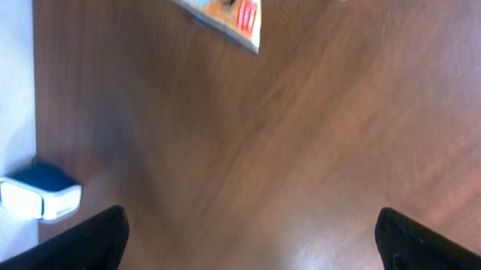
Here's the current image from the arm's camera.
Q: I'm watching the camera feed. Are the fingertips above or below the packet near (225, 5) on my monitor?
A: The fingertips appear below the packet near (225, 5) in the image.
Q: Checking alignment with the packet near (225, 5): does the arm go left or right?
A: Should be left.
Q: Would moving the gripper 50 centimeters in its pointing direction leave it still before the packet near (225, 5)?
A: Nope.
